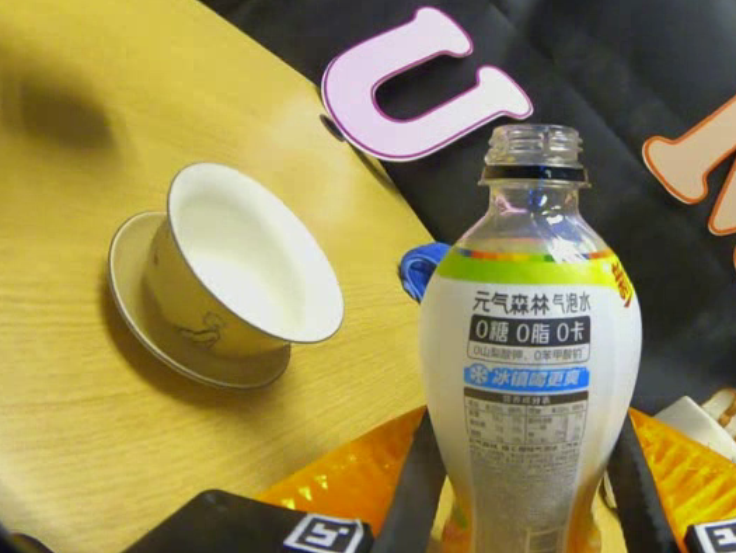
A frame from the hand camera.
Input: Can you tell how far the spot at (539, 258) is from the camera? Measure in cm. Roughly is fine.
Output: 10
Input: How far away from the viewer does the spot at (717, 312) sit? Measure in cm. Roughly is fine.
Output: 49
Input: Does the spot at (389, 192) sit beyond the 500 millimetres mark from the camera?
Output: yes
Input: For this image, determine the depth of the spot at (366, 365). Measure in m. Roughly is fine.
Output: 0.30
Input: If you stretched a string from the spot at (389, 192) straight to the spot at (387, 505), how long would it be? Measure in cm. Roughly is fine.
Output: 60
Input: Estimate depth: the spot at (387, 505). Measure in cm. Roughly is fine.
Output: 9
